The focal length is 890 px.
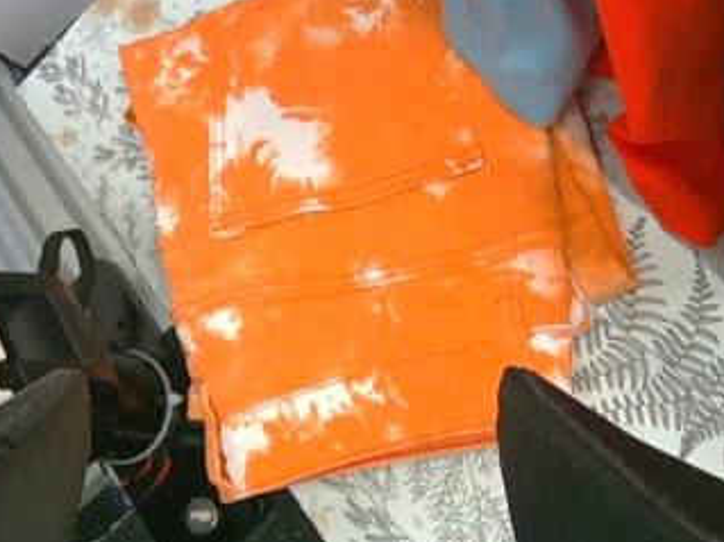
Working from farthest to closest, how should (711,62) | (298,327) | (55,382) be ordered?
(298,327) > (711,62) > (55,382)

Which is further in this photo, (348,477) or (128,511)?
(128,511)

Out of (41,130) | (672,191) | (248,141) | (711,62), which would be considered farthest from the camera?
(41,130)

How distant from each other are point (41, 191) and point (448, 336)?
12.79 inches

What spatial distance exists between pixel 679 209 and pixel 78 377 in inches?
12.97

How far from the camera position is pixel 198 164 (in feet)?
1.607

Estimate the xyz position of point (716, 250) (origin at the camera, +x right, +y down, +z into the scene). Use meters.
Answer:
(0.161, -0.009, 0.417)

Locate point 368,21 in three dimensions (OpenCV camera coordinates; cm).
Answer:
(0.3, -13.2, 47.6)

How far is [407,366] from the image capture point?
41.9 cm

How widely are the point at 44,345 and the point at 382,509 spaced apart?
184 mm

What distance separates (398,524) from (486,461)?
5.5cm

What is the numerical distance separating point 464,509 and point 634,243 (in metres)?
0.151

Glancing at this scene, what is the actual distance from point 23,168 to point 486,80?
0.342m

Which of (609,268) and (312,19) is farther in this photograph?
(312,19)

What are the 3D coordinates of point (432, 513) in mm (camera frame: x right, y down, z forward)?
(34, 119, 439)

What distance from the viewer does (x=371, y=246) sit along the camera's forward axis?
44.8 cm

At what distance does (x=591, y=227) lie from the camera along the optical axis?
0.423 metres

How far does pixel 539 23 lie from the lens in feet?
1.283

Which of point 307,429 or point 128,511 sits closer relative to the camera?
point 307,429

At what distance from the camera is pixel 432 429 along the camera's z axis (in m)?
0.411

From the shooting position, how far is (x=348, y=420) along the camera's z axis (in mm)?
426

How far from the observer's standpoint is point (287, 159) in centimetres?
47.7

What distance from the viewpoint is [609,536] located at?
0.322ft
